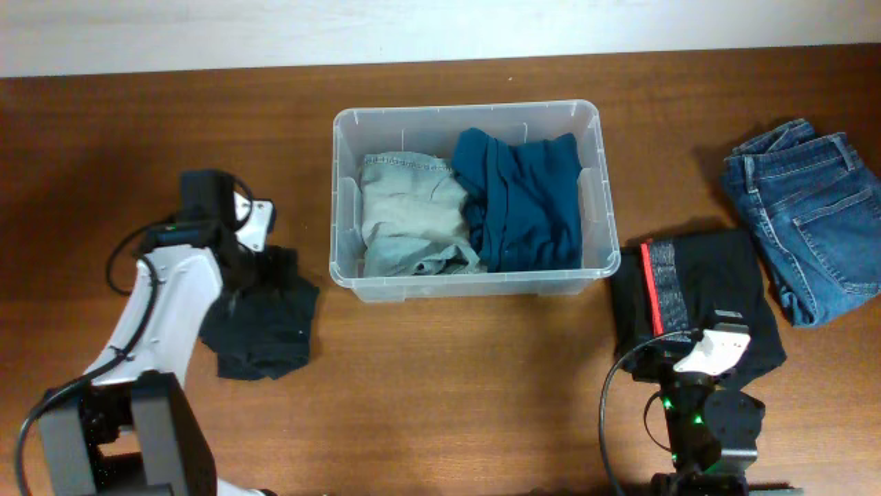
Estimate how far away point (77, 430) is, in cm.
42.9
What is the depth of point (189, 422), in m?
0.458
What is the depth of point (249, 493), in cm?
65.0
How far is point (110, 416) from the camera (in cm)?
46.4
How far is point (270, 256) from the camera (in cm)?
79.6
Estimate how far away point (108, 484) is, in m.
0.446
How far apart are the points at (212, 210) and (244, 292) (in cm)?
14.6
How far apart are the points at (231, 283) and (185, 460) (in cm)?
30.7
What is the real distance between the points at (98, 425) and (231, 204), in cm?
30.8
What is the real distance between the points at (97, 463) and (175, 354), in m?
0.093
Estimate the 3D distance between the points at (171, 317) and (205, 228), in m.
0.134
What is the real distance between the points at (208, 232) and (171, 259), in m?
0.049
